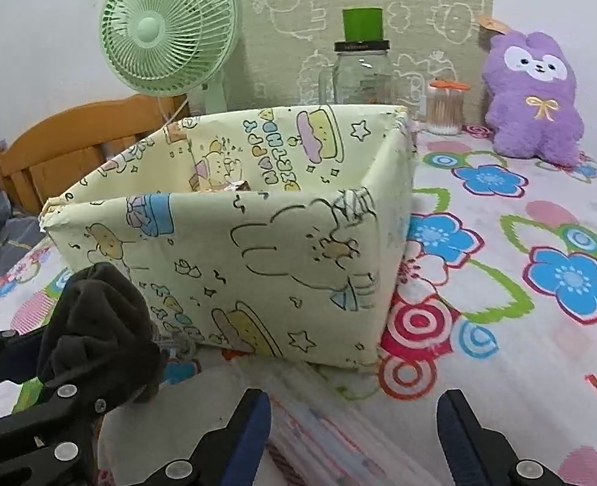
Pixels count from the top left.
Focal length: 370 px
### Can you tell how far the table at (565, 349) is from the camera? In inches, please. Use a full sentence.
Relative to the camera, the table at (565, 349) sits at a depth of 6.3 in.

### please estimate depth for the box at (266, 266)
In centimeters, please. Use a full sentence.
Looking through the camera, the box at (266, 266) is about 14.8 cm away.

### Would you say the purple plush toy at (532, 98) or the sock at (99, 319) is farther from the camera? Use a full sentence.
Between the purple plush toy at (532, 98) and the sock at (99, 319), the greater distance from the camera belongs to the purple plush toy.

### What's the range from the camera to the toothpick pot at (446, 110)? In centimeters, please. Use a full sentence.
The toothpick pot at (446, 110) appears at a camera distance of 47.0 cm.

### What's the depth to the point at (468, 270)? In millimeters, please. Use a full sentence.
In this image, the depth of the point at (468, 270) is roughly 229 mm.

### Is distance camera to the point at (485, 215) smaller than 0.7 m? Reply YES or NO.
YES

